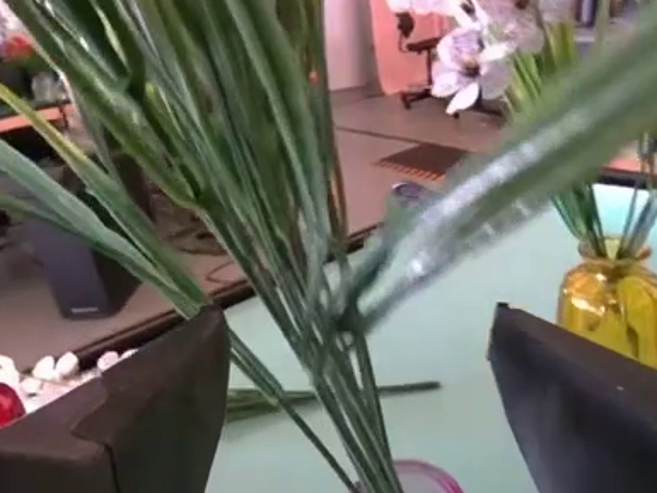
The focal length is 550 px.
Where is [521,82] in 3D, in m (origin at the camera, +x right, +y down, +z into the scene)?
(0.086, -0.073, 0.246)

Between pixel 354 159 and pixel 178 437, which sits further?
pixel 354 159

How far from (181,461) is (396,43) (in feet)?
19.065

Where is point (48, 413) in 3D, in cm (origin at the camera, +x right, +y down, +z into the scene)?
(-3.3, 2.0, 6.4)

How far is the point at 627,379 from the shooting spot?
0.075 meters

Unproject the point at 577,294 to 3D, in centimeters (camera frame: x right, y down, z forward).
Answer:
(14.2, 2.7, 32.0)

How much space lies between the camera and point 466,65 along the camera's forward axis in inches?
9.62

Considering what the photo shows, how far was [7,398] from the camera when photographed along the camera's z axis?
0.834 feet

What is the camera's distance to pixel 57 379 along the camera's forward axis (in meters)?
0.406

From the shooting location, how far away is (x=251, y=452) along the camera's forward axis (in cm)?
35.8

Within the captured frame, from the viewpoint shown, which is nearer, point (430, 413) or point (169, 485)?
point (169, 485)

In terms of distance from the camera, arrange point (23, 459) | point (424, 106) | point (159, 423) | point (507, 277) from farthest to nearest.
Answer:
point (424, 106), point (507, 277), point (159, 423), point (23, 459)

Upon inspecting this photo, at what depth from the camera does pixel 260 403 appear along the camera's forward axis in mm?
389

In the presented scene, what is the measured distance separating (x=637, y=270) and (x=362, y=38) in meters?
5.807

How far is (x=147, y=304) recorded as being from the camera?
8.431 feet

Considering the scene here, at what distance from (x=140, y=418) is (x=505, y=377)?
6.5cm

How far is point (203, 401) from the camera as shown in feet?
0.287

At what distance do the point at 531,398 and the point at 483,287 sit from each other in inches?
16.84

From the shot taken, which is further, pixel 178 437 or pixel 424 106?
pixel 424 106

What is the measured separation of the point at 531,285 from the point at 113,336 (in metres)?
0.377

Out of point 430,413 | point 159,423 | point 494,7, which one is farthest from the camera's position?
point 430,413

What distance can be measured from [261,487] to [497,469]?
0.452 feet

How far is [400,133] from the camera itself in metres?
4.418
